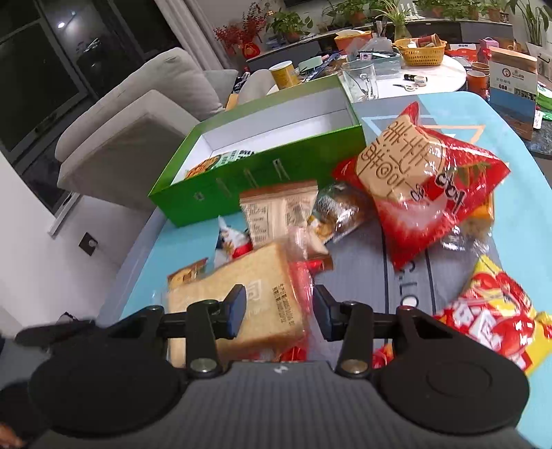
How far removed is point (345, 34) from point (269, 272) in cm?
121.2

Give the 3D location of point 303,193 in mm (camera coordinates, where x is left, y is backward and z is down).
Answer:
(-23, -239, -35)

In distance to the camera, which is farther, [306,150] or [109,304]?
[109,304]

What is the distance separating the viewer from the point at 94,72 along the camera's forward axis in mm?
1044

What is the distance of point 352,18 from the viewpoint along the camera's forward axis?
154.7 centimetres

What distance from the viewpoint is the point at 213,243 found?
0.303 meters

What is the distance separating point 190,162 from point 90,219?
0.963m

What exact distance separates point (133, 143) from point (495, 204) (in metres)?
0.658

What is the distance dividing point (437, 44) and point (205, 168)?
2.827 ft

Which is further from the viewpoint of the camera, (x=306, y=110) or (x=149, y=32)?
(x=149, y=32)

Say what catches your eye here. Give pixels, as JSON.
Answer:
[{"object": "bagged bread", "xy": [248, 304]}]

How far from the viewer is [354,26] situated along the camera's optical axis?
1597mm

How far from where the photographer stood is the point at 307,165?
260 mm

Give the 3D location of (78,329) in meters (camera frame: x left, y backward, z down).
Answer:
(0.157, -0.143, 0.077)

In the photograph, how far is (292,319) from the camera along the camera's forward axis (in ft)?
0.415

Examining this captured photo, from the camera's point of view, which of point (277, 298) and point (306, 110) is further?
point (306, 110)

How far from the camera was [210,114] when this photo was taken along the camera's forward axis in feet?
1.995

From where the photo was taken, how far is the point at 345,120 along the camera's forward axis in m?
0.375
